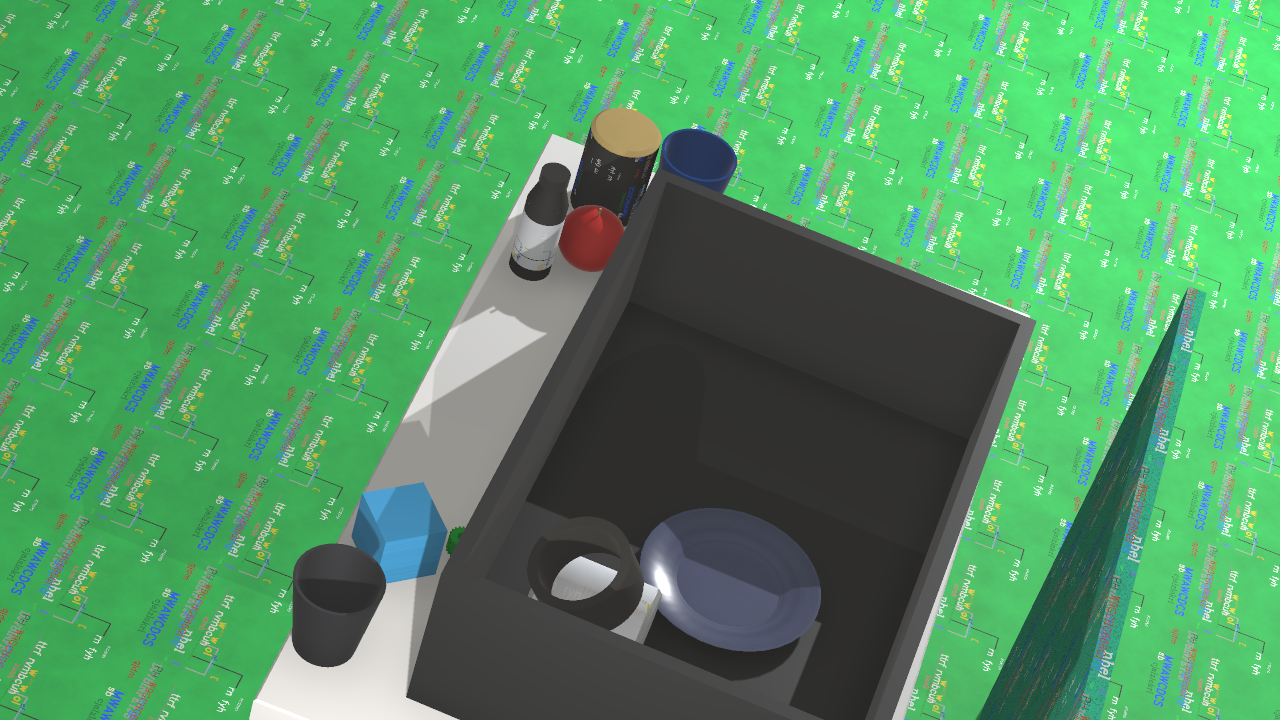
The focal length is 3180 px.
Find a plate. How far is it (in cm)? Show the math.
Position in the image: (731, 579)
Opposite edges: (647, 538), (813, 621)
Size in pixels = √((813 - 647)² + (621 - 538)²) = 186 px
Physical size ≈ 17.5 cm
Depth = focal length · physical size / size in pixels = 3180 · 17.5 / 186 = 299.2 cm
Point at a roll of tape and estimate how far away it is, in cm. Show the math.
Position in the image: (577, 545)
Opposite edges: (535, 545), (642, 589)
Size in pixels = √((642 - 535)² + (589 - 545)²) = 116 px
Physical size ≈ 10.3 cm
Depth = focal length · physical size / size in pixels = 3180 · 10.3 / 116 = 282.4 cm
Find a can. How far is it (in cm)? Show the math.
Position in the image: (616, 162)
Opposite edges: (603, 206), (633, 110)
Size in pixels = √((633 - 603)² + (206 - 110)²) = 101 px
Physical size ≈ 10.4 cm
Depth = focal length · physical size / size in pixels = 3180 · 10.4 / 101 = 327.4 cm
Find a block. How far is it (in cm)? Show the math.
Position in the image: (400, 531)
Opposite edges: (390, 488), (408, 579)
Size in pixels = √((408 - 390)² + (579 - 488)²) = 93 px
Physical size ≈ 8.5 cm
Depth = focal length · physical size / size in pixels = 3180 · 8.5 / 93 = 290.6 cm
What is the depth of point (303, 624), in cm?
277.7
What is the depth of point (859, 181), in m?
4.406
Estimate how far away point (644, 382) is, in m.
3.154
